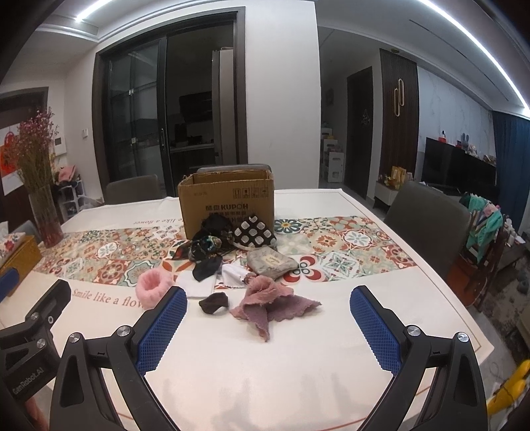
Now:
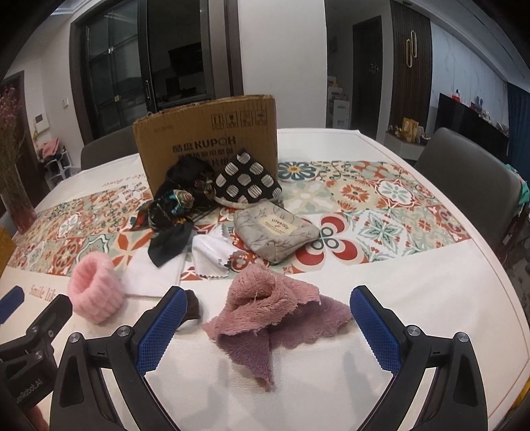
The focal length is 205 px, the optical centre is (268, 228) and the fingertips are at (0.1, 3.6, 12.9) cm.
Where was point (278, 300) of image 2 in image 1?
[272, 289]
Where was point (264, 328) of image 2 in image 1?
[265, 304]
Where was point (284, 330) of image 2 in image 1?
[275, 311]
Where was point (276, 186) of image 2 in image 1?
[273, 237]
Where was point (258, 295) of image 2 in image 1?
[262, 288]
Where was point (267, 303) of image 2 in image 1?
[266, 290]
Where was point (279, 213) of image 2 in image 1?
[274, 254]
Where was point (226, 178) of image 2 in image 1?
[241, 231]
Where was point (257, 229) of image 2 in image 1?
[261, 262]
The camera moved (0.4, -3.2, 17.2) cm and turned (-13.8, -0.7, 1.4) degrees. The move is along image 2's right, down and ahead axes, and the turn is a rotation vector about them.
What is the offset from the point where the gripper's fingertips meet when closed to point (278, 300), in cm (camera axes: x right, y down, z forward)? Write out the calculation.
In image 1: (272, 289)
Lens distortion: small
Corrected for the turn = (272, 289) rotated by (13.8, 0.7, -1.4) degrees = (275, 238)
Disparity in y = 238 − 300 = -62 px
Pixels from centre = 238 − 228 = 10 px
Depth = (focal length × move down − pixels from centre × move ahead) ÷ disparity = (205 × (-3.2) − 10 × 17.2) ÷ (-62) = (-656 − 172) ÷ (-62) = -828 ÷ (-62) = 13.4 cm
Right of the camera ≈ 0.7 cm
Down from the camera ≈ 4.9 cm
Offset = (right, down, depth) − fingertips = (0.7, 4.9, 13.4) − (0.1, 3.6, 12.9) = (0.6, 1.3, 0.5) cm
Between the fingers? maybe
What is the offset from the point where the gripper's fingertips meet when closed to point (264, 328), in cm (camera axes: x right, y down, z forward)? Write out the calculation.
In image 1: (265, 304)
Lens distortion: small
Corrected for the turn = (265, 304) rotated by (13.8, 0.7, -1.4) degrees = (269, 252)
Disparity in y = 252 − 328 = -76 px
Pixels from centre = 252 − 228 = 24 px
Depth = (focal length × move down − pixels from centre × move ahead) ÷ disparity = (205 × (-3.2) − 24 × 17.2) ÷ (-76) = (-656 − 412.8) ÷ (-76) = -1068.8 ÷ (-76) = 14.1 cm
Right of the camera ≈ -0.3 cm
Down from the camera ≈ 7.5 cm
Offset = (right, down, depth) − fingertips = (-0.3, 7.5, 14.1) − (0.1, 3.6, 12.9) = (-0.4, 3.9, 1.2) cm
Between the fingers? no
